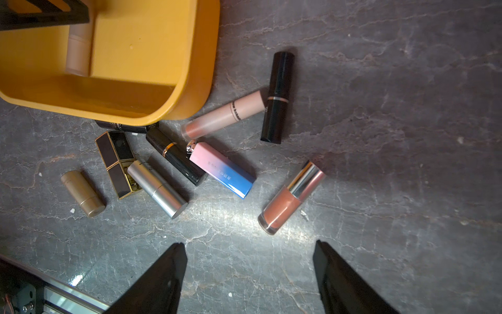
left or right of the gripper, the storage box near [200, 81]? left
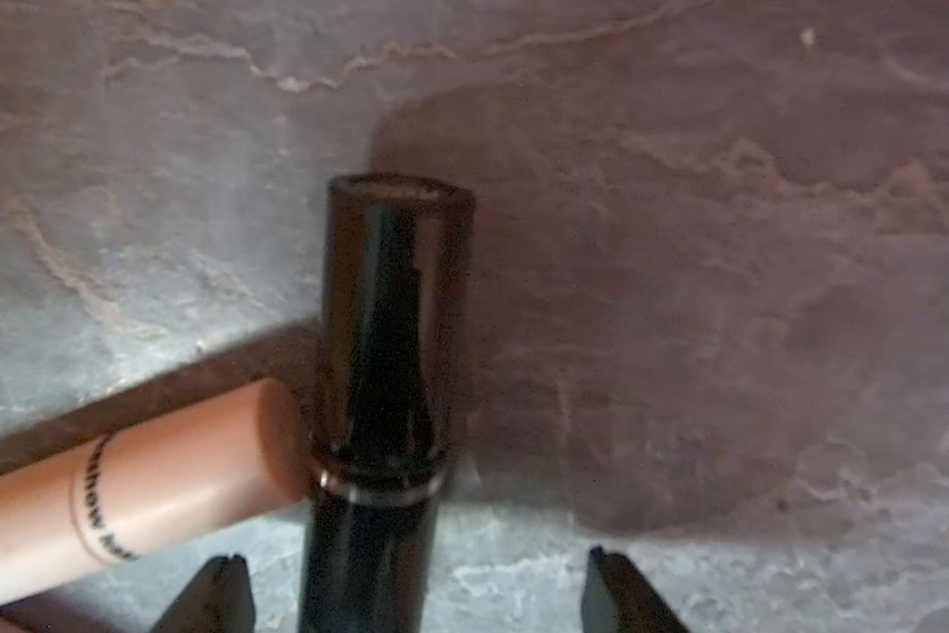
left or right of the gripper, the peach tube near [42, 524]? left
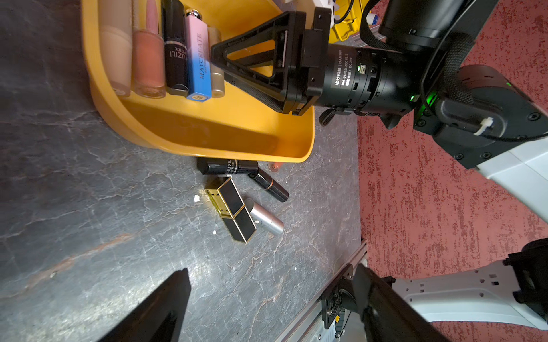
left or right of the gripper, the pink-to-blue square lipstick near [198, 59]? left
